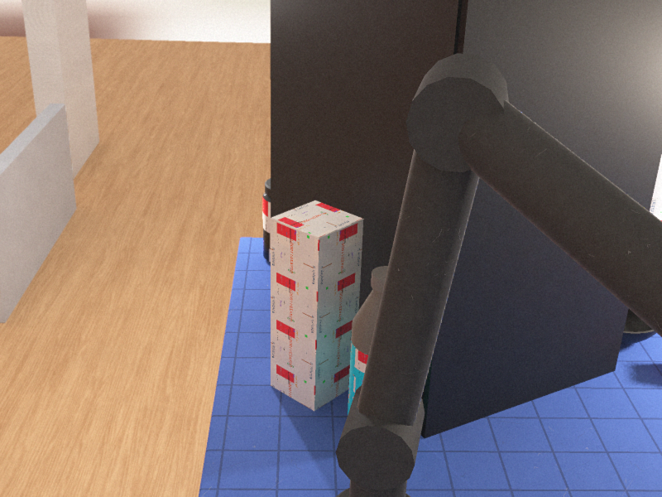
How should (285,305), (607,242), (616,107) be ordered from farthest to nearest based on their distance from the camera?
(285,305)
(616,107)
(607,242)

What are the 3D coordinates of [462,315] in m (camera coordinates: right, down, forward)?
(0.126, 0.064, 0.797)

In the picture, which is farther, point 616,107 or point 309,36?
point 309,36

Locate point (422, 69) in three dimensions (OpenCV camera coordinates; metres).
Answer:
(0.079, -0.155, 0.720)

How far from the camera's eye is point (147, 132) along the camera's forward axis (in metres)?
3.70

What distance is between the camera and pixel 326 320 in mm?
841

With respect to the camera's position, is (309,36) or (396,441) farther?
(309,36)

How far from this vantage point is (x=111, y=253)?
8.569ft

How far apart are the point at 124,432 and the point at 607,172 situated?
133.0 cm

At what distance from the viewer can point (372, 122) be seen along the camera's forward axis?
80.8cm

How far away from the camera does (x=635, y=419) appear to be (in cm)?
88.3

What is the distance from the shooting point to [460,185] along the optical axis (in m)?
0.54

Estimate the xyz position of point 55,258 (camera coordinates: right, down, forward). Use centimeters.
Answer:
(-85.0, 3.2, 256.4)

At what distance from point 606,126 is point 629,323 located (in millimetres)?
358

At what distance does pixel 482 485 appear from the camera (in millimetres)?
783

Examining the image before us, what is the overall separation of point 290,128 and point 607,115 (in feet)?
1.19

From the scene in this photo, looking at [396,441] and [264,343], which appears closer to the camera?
[396,441]

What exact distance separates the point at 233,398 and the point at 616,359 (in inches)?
17.28

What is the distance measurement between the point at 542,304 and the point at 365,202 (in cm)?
20.9

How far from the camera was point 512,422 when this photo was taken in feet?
2.86

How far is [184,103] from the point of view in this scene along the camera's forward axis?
13.529 ft

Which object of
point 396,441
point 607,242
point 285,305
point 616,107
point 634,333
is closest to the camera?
point 607,242

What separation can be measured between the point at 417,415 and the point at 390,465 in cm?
4.8
